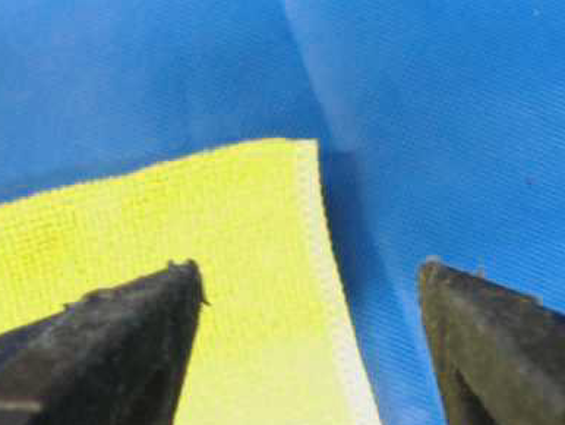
Input: I want to know how far the towel at [243, 393] is from the camera.
Output: 23.4 cm
Input: How far is the surface at [549, 97] from where the picture was taken?
Output: 25.7 cm
Input: depth from camera for the surface at [164, 84]
Output: 25.4 cm
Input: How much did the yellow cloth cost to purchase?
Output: The photo cannot tell its price.
Input: Please tell me the depth of the surface at [300, 293] as seen from the camera.
Output: 23.8 cm
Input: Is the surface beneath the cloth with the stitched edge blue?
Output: Yes, it is blue.
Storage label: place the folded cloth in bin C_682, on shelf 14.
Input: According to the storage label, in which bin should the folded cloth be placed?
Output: Bin C_682.
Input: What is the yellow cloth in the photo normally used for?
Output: Wiping or drying things.
